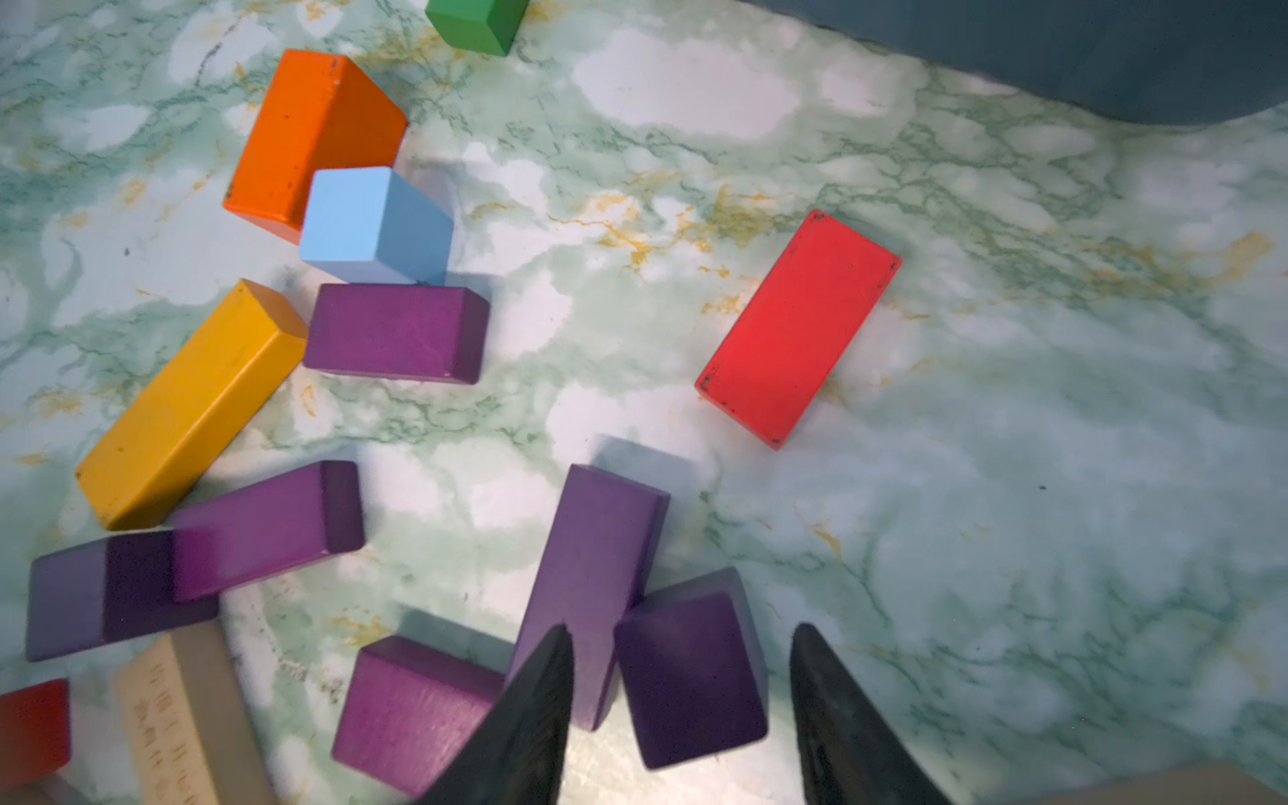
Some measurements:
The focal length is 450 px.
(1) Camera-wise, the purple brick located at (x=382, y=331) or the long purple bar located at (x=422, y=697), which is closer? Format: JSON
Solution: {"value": "long purple bar"}
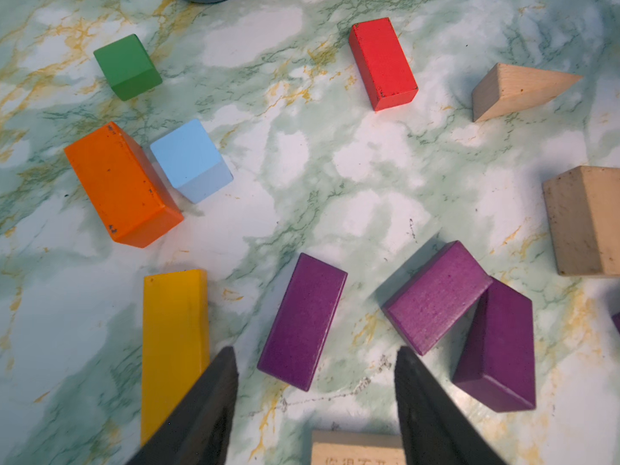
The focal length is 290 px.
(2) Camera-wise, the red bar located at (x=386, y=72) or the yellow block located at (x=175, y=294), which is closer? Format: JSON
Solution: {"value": "yellow block"}
